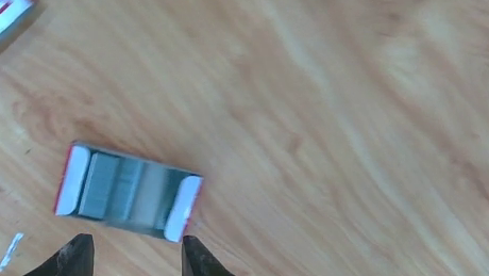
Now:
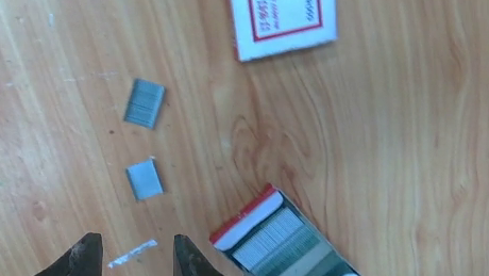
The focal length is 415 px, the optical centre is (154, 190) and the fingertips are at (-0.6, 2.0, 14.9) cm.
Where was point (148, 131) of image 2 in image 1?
out of view
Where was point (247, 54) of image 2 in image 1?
out of view
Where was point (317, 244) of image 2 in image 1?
[148, 169]
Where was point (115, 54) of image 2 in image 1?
out of view
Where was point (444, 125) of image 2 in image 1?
[186, 15]
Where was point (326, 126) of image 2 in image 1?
[89, 71]
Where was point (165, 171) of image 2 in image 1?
out of view
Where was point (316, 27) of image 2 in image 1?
[8, 5]
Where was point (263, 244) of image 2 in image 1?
[99, 192]
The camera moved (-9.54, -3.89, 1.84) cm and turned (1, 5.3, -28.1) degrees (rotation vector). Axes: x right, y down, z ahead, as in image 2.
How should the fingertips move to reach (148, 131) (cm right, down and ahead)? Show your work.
Same point in image 1: out of view, so can't triangulate
Estimated depth ≈ 17.8 cm
Right of the camera = (x - centre x) × depth / focal length = (148 - 154) × 17.8 / 415 = -0.3 cm
Down from the camera = (y - centre y) × depth / focal length = (131 - 190) × 17.8 / 415 = -2.5 cm
From the fingertips = (right, down, depth) - fingertips = (-0.3, -2.5, 17.8) - (-0.6, 2.0, 14.9) = (0.3, -4.5, 2.9) cm
If I closed now, would that point be between the fingertips? no
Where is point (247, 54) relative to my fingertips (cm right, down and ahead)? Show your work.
Same point in image 1: out of view, so can't triangulate
Estimated depth ≈ 15.7 cm
Right of the camera = (x - centre x) × depth / focal length = (247 - 154) × 15.7 / 415 = 3.5 cm
Down from the camera = (y - centre y) × depth / focal length = (54 - 190) × 15.7 / 415 = -5.1 cm
From the fingertips = (right, down, depth) - fingertips = (3.5, -5.1, 15.7) - (-0.6, 2.0, 14.9) = (4.1, -7.1, 0.8) cm
If I closed now, would that point be between the fingertips? no
